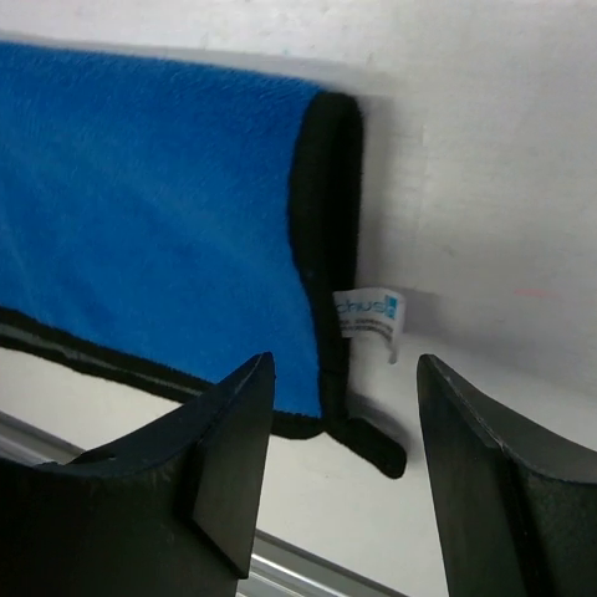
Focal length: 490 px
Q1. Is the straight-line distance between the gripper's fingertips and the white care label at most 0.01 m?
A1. nope

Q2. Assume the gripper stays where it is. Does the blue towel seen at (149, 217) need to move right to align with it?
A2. yep

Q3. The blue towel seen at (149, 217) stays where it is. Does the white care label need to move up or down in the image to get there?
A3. up

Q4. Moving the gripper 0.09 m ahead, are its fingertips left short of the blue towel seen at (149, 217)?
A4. nope

